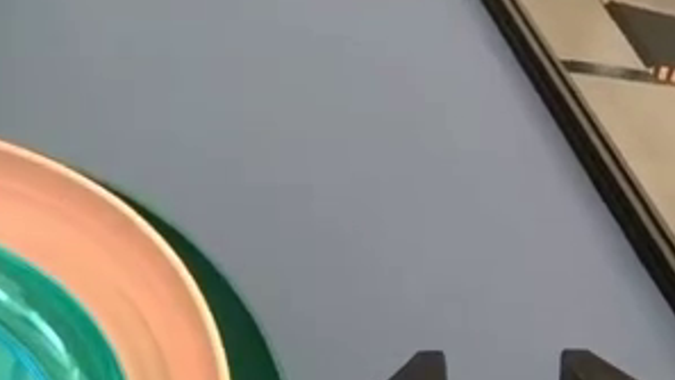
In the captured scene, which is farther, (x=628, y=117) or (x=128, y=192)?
(x=628, y=117)

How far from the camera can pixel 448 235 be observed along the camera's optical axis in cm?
39.8

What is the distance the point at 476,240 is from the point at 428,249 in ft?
0.11

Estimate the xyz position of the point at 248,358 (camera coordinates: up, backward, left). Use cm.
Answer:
(-6.0, -26.4, 3.1)

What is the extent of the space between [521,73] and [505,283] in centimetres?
21.3

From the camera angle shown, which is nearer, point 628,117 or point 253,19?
point 253,19

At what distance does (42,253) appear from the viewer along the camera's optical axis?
0.24m

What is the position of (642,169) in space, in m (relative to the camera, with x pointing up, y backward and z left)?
(0.062, -2.066, -0.891)

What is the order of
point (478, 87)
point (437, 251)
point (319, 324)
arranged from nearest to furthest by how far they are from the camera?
point (319, 324) < point (437, 251) < point (478, 87)

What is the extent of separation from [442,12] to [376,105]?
147 mm

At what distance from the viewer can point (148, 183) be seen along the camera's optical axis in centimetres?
36.4

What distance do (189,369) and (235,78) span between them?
0.24m

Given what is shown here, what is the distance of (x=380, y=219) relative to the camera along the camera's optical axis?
0.39m

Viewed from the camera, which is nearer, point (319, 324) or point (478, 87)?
point (319, 324)

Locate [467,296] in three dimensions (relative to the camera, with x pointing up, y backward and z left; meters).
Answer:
(-0.055, -0.371, -0.067)

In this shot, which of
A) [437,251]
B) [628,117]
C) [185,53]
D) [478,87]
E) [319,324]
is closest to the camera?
[319,324]

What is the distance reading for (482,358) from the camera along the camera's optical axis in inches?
13.60

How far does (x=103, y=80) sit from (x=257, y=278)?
144 mm

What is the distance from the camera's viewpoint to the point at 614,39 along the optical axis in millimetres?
2563

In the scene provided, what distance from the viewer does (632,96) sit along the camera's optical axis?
2.33 meters

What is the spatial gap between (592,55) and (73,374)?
2449mm

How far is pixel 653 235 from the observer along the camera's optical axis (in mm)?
430

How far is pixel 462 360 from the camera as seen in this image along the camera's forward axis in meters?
0.34
